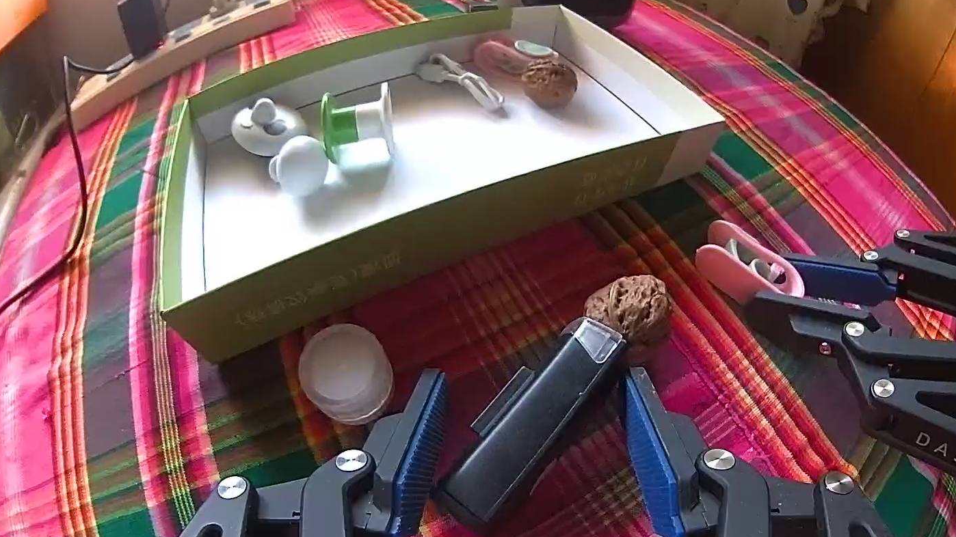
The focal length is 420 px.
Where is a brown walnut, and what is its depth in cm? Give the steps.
Position in the image: (631, 305)
Opposite edges: (609, 284), (661, 336)
Apparent size = √((661 - 609)² + (336 - 284)²) = 74 px
True size ≈ 2.3 cm
Distance = focal length · true size / apparent size = 420 · 2.3 / 74 = 13.1 cm
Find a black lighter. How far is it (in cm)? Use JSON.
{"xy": [534, 442], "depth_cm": 9.8}
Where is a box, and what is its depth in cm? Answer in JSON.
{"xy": [422, 244], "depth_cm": 13.2}
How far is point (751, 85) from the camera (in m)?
0.295
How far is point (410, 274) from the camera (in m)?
0.141
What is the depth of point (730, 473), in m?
0.071
